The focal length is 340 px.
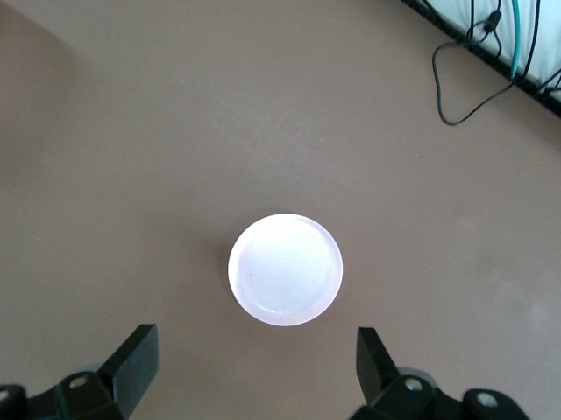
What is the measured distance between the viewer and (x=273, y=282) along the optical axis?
566mm

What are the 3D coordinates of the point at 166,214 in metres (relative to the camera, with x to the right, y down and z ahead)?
(-0.193, 0.006, 0.562)

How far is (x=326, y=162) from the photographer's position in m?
0.566

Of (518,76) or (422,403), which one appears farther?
(518,76)

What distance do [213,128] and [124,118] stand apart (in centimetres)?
14.5

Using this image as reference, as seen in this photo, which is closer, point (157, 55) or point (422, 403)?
point (422, 403)

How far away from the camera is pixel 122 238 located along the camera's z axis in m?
0.562

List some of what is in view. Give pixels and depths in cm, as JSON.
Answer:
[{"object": "pink plate", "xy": [286, 269], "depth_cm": 56.5}]

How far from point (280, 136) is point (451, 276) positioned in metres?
0.380

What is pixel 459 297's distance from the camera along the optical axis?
23.21 inches

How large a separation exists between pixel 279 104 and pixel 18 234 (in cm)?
48.0

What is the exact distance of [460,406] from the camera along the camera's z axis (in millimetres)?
100

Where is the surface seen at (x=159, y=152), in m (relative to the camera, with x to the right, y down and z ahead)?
(-0.203, -0.097, 0.556)

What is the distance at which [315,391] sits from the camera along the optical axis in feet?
1.935

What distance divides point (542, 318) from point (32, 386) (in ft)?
2.919

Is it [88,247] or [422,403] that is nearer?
[422,403]

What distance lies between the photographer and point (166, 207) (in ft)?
1.842

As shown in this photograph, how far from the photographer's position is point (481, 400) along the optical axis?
0.095 meters
